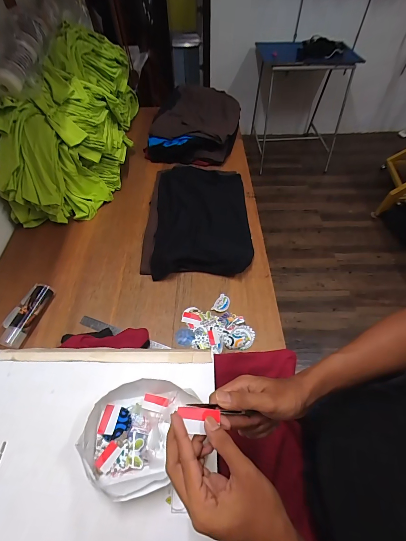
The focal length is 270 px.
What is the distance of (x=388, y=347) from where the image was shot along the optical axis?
373 mm

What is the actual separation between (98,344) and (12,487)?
294 mm

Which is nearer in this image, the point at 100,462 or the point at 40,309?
the point at 100,462

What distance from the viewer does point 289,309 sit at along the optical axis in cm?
168.2

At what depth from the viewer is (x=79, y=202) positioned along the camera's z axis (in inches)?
38.37

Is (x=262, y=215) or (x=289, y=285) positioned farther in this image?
(x=262, y=215)

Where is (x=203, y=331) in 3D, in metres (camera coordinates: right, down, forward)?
(0.002, 0.171, 0.747)

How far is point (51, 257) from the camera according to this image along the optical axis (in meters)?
0.90

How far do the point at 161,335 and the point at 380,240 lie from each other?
2.02 metres

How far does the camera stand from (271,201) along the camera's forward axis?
228.7 cm

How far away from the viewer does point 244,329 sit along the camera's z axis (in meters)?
0.76

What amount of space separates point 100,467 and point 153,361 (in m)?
0.18

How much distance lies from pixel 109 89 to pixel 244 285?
1.01 meters

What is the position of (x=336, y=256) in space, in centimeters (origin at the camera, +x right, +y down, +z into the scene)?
(98.9, -10.4, 197.9)

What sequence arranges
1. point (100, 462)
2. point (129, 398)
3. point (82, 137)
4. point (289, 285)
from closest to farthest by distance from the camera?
point (100, 462)
point (129, 398)
point (82, 137)
point (289, 285)

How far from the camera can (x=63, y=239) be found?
0.95 m

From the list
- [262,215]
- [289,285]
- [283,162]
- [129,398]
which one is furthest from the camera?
[283,162]

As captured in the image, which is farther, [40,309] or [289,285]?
[289,285]

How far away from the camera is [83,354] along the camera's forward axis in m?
0.55

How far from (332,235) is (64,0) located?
202.5 cm

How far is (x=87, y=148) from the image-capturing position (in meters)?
0.93

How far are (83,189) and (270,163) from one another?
204.8cm

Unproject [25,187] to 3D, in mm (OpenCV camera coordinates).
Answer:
(-575, -271, 870)
